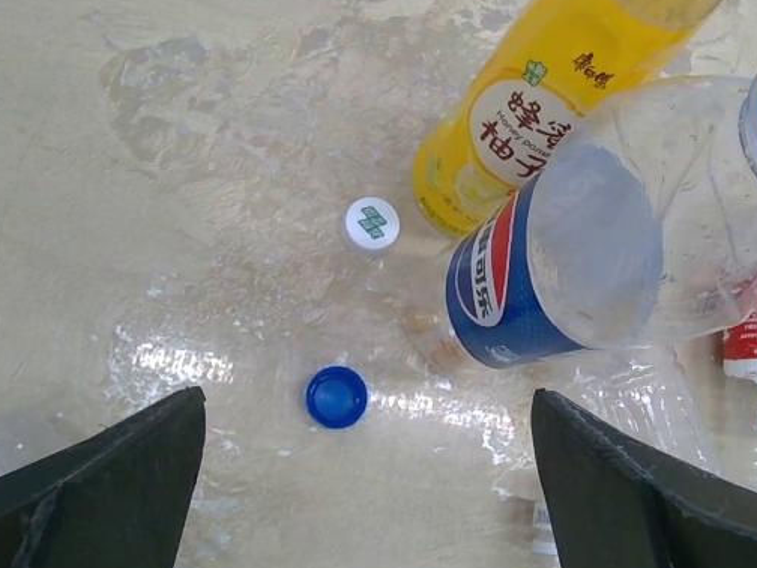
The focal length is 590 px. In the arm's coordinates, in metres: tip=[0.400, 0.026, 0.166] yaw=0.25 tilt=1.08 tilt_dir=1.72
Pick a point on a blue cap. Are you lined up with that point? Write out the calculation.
Blue cap: at (337, 395)
Spot straight below the gripper: (321, 423)
Gap right in the picture ≈ 0.008 m
Gap up in the picture ≈ 0.014 m
Picture right, in the arm's axes = (cos(yaw), sin(yaw)) = (cos(0.25), sin(0.25)) = (0.969, 0.247)
Picture up, in the arm's axes = (-sin(yaw), cos(yaw)) = (-0.247, 0.969)
Move = gap right × picture right + gap up × picture up = 0.008 × (0.969, 0.247) + 0.014 × (-0.247, 0.969) = (0.004, 0.016) m
Goal = tip + move = (0.400, 0.026) + (0.004, 0.016) = (0.404, 0.042) m
Distance to move = √(0.004² + 0.016²) = 0.016 m
Lined up (within 0.02 m)? 0.016 < 0.02, so yes
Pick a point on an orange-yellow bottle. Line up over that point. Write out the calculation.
Orange-yellow bottle: at (621, 5)
Spot straight below the gripper: (321, 423)
Gap right in the picture ≈ 0.066 m
Gap up in the picture ≈ 0.109 m
Picture right, in the arm's axes = (cos(yaw), sin(yaw)) = (cos(0.25), sin(0.25)) = (0.969, 0.247)
Picture up, in the arm's axes = (-sin(yaw), cos(yaw)) = (-0.247, 0.969)
Move = gap right × picture right + gap up × picture up = 0.066 × (0.969, 0.247) + 0.109 × (-0.247, 0.969) = (0.037, 0.122) m
Goal = tip + move = (0.400, 0.026) + (0.037, 0.122) = (0.437, 0.148) m
Distance to move = √(0.037² + 0.122²) = 0.127 m
Already lined up (within 0.02 m)? 0.127 ≥ 0.02, so no
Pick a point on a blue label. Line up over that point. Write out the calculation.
Blue label: at (500, 323)
Spot straight below the gripper: (321, 423)
Gap right in the picture ≈ 0.053 m
Gap up in the picture ≈ 0.031 m
Picture right, in the arm's axes = (cos(yaw), sin(yaw)) = (cos(0.25), sin(0.25)) = (0.969, 0.247)
Picture up, in the arm's axes = (-sin(yaw), cos(yaw)) = (-0.247, 0.969)
Move = gap right × picture right + gap up × picture up = 0.053 × (0.969, 0.247) + 0.031 × (-0.247, 0.969) = (0.044, 0.043) m
Goal = tip + move = (0.400, 0.026) + (0.044, 0.043) = (0.444, 0.069) m
Distance to move = √(0.044² + 0.043²) = 0.062 m
Already lined up (within 0.02 m)? 0.062 ≥ 0.02, so no
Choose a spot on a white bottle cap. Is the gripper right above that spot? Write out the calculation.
White bottle cap: at (370, 223)
Spot straight below the gripper: (321, 423)
Gap right in the picture ≈ 0.021 m
Gap up in the picture ≈ 0.102 m
Picture right, in the arm's axes = (cos(yaw), sin(yaw)) = (cos(0.25), sin(0.25)) = (0.969, 0.247)
Picture up, in the arm's axes = (-sin(yaw), cos(yaw)) = (-0.247, 0.969)
Move = gap right × picture right + gap up × picture up = 0.021 × (0.969, 0.247) + 0.102 × (-0.247, 0.969) = (-0.005, 0.104) m
Goal = tip + move = (0.400, 0.026) + (-0.005, 0.104) = (0.395, 0.130) m
Distance to move = √((-0.005)² + 0.104²) = 0.104 m
Lined up (within 0.02 m)? 0.104 ≥ 0.02, so no
